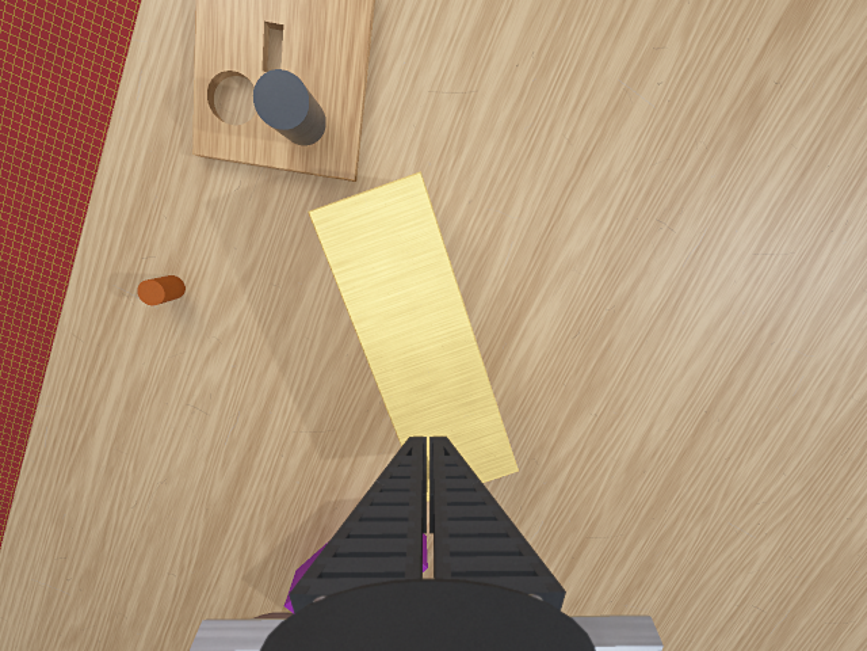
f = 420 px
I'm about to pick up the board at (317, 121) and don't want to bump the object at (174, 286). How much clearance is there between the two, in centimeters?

8.0 cm

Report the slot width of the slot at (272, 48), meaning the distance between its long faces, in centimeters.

1.1 cm

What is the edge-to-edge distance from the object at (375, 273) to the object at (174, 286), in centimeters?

11.0 cm

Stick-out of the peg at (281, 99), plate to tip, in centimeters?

4.4 cm

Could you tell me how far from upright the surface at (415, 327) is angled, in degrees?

90°

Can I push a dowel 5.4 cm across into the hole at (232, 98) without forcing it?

nope

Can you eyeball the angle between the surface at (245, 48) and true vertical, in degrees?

90°

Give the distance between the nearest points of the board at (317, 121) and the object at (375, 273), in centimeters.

1.4 cm

